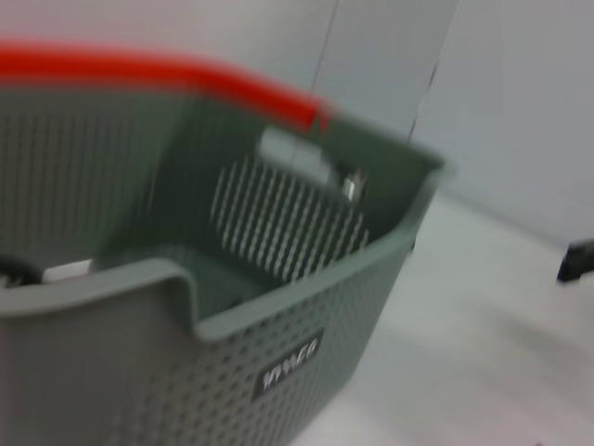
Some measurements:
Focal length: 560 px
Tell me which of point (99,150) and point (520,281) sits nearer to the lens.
Point (99,150)
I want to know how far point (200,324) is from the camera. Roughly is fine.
20 cm
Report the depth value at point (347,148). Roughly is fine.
45 cm
